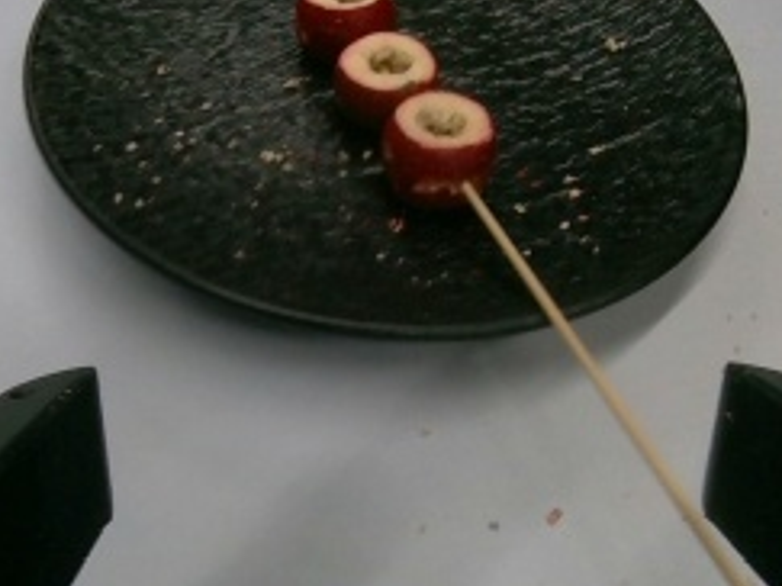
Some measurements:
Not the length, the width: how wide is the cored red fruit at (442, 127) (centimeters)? Around 2.8 cm.
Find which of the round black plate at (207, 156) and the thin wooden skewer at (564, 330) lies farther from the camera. The round black plate.
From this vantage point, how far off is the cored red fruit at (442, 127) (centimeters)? Around 18.3 cm.
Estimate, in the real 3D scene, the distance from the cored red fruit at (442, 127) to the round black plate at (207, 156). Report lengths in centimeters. Around 6.4 cm.
